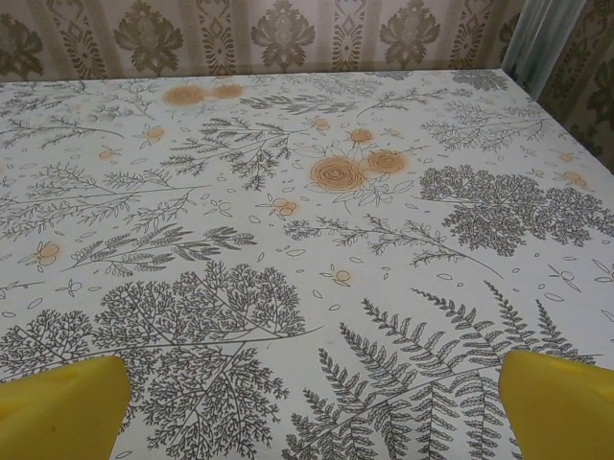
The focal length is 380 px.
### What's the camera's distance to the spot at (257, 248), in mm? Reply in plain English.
The spot at (257, 248) lies at roughly 228 mm from the camera.

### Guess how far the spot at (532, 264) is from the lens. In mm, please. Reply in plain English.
Relative to the camera, the spot at (532, 264) sits at a depth of 224 mm.

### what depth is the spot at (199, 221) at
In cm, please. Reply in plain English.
The spot at (199, 221) is at a depth of 24 cm.

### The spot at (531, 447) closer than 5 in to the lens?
Yes

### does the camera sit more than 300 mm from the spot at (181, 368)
No

